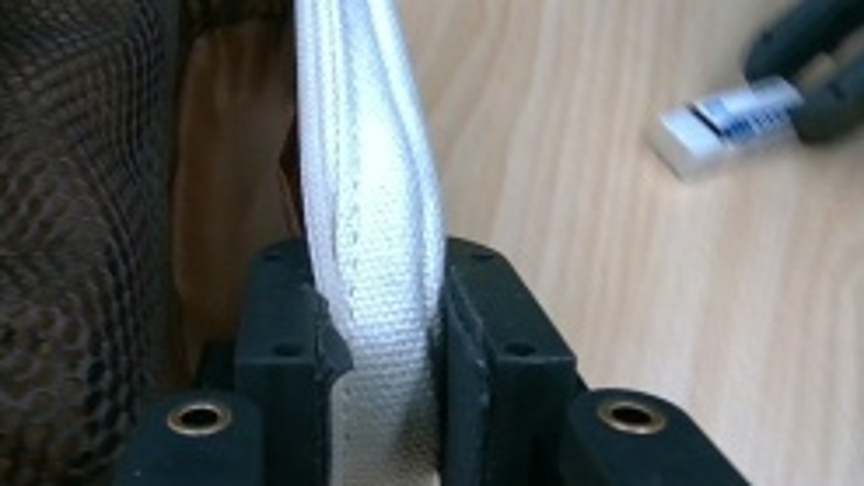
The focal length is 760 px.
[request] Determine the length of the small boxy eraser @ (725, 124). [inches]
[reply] 1.6
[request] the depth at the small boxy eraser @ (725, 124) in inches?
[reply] 8.4
